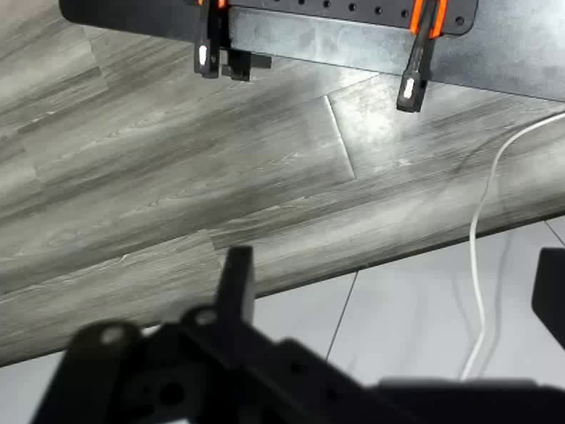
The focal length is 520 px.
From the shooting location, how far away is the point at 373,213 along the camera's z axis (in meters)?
1.498

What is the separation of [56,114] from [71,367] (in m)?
1.778

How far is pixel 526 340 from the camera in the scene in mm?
738

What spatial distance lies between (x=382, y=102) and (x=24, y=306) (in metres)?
1.472

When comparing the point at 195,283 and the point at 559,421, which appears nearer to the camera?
the point at 559,421

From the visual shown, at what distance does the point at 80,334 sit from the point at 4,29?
1.890 meters

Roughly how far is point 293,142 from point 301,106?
0.350 feet

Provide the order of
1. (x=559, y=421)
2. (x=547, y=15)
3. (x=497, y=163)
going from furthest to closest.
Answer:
(x=497, y=163), (x=547, y=15), (x=559, y=421)

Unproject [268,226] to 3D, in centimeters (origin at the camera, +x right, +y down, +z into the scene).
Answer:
(-4.3, 4.3, 159.2)

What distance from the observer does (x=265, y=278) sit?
1.638 m

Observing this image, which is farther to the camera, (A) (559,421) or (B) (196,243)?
(B) (196,243)

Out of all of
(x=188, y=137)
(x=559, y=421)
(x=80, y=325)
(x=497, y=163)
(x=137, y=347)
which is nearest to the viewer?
(x=559, y=421)

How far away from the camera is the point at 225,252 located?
1655mm

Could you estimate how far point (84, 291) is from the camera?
6.069 ft

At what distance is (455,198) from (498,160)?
0.152 metres

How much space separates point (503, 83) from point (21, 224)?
1766 millimetres

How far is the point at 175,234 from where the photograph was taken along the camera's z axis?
1.687 m

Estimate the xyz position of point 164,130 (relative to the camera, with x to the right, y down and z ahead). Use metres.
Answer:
(-0.358, -0.250, 1.602)

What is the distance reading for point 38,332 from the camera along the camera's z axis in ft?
6.410

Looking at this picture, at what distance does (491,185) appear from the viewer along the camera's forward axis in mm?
1373

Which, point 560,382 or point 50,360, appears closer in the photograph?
point 560,382

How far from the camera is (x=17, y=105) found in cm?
173.9

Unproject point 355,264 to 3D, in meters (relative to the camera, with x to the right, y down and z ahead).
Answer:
(0.219, 0.157, 1.551)
